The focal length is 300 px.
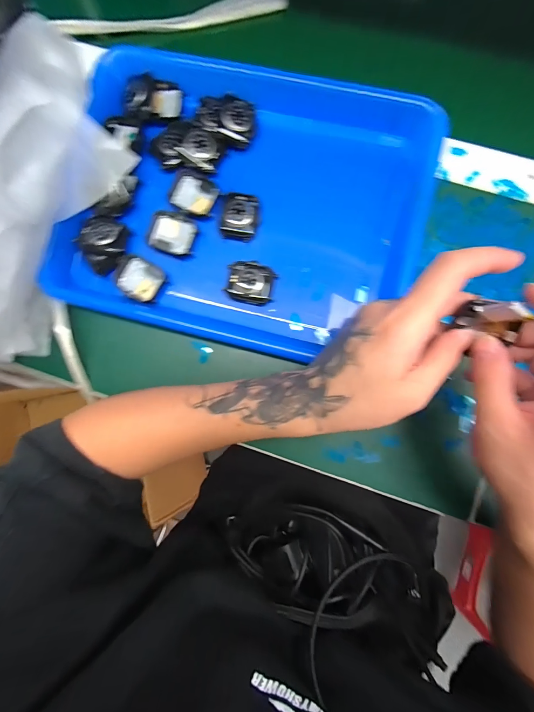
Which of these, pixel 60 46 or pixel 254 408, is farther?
pixel 60 46

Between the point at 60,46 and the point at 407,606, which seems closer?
the point at 60,46

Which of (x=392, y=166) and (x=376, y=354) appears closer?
(x=376, y=354)

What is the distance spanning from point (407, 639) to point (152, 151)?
51.5 centimetres

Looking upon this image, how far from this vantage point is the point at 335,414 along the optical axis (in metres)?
0.193

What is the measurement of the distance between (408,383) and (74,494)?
240mm

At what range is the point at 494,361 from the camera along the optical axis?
0.193 metres

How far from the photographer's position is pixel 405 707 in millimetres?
221

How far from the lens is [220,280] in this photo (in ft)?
0.951

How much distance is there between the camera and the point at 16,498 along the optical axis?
203 mm

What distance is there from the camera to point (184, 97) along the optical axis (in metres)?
0.294

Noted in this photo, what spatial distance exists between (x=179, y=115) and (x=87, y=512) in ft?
1.182

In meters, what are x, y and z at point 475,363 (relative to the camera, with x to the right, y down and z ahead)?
(0.139, 0.005, 0.201)

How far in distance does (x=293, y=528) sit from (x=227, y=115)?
441 mm

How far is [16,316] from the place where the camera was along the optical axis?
0.885ft

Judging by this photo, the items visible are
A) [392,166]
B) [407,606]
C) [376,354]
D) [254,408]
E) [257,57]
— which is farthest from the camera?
[257,57]

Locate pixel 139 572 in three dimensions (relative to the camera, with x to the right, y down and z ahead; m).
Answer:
(-0.108, 0.183, 0.255)

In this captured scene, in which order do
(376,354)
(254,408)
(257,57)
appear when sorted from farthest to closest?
1. (257,57)
2. (254,408)
3. (376,354)

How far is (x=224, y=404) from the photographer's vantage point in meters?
0.216

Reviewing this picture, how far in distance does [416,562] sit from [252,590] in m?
0.211

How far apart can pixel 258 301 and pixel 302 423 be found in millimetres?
132

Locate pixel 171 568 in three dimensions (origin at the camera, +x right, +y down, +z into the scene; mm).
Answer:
(-87, 195, 277)

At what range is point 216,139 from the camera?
283mm
